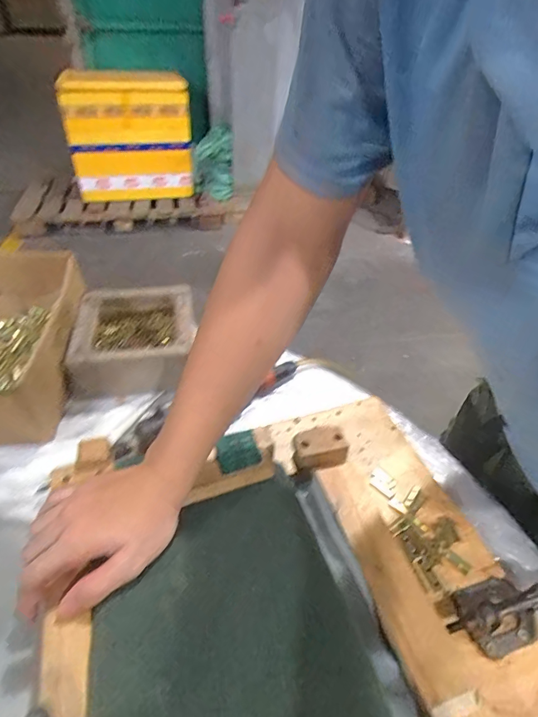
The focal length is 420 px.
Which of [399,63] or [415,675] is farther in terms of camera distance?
[415,675]

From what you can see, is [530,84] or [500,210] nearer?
[530,84]

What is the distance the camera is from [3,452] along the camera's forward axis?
1.643ft

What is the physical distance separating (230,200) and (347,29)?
2645 millimetres

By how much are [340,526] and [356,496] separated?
0.152 feet

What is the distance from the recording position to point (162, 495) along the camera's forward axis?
37.1cm

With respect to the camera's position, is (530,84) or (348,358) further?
(348,358)

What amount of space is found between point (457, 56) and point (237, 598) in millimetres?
390

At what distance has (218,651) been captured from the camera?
1.048ft

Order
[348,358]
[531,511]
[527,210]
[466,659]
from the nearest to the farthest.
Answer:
[527,210], [466,659], [531,511], [348,358]

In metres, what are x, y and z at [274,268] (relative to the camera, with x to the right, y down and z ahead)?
(0.005, -0.073, 0.344)

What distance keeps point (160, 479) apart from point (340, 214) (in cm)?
27.4

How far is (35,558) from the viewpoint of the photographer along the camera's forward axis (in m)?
0.351

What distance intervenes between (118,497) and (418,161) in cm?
34.6

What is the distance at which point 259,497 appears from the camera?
1.392ft

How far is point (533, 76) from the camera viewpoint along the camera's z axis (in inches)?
6.15

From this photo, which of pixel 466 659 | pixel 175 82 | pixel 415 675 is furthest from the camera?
pixel 175 82

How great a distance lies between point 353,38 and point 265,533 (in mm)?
376

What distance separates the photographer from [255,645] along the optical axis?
0.324 meters

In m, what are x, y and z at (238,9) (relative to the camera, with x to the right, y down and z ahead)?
(-0.146, -1.679, 2.024)

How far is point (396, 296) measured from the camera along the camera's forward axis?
183.8cm

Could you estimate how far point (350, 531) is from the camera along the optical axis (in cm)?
41.3

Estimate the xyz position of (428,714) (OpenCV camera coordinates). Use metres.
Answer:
(0.119, 0.267, 0.316)
